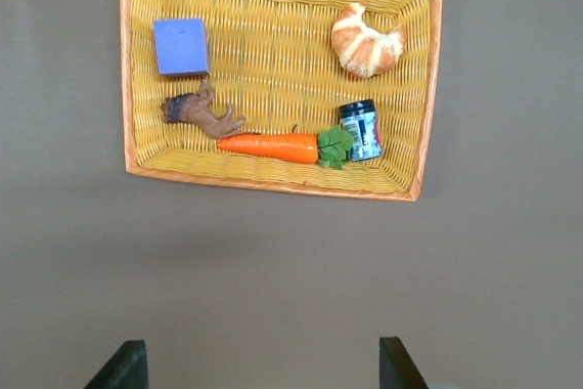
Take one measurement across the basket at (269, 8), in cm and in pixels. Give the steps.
Physical span ≈ 39.3 cm
Edge pixels: (122, 59), (435, 85)
Span in the image = sqrt((435 - 122)^2 + (85 - 59)^2) = 314 px
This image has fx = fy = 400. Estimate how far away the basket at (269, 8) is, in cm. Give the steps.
Depth = focal length * physical span / span in the image = 400 * 39.3 / 314 = 50.1 cm
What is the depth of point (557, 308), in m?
0.642
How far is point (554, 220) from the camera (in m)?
0.613
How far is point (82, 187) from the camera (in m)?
0.574
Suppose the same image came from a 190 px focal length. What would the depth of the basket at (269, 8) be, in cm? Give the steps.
Depth = focal length * physical span / span in the image = 190 * 39.3 / 314 = 23.8 cm
